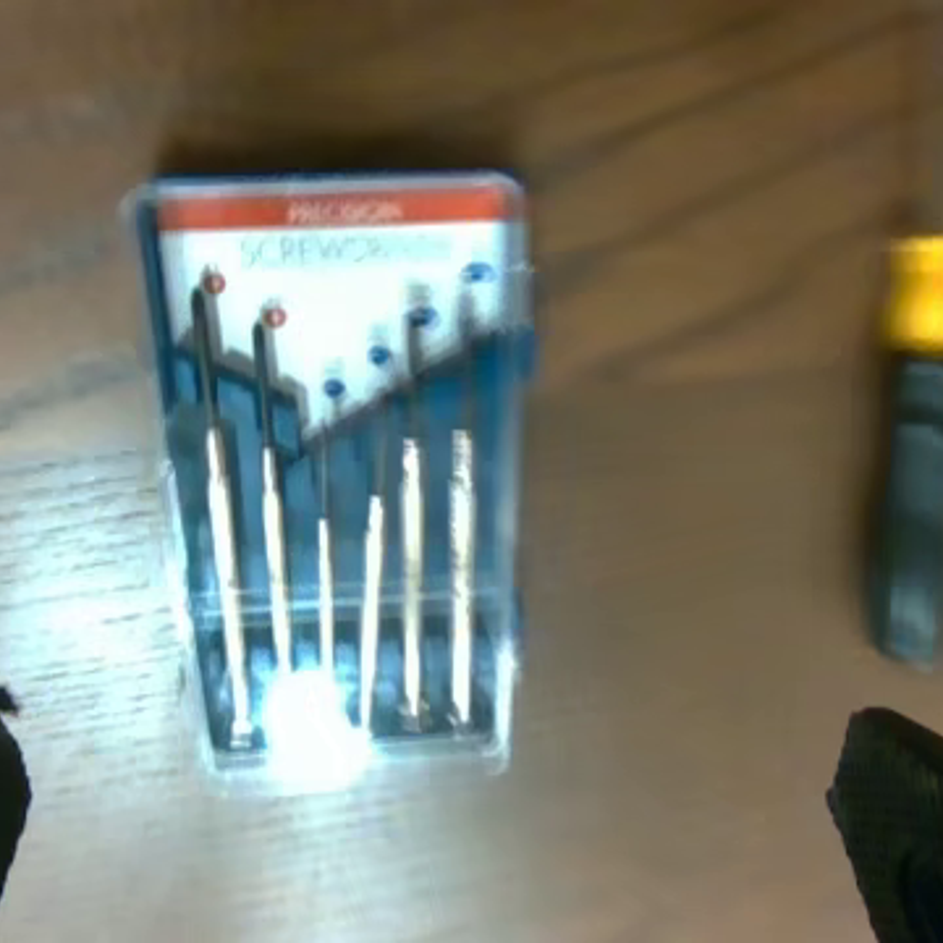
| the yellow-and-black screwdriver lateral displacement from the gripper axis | right: 4 in |
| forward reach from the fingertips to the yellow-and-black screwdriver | 4 in |
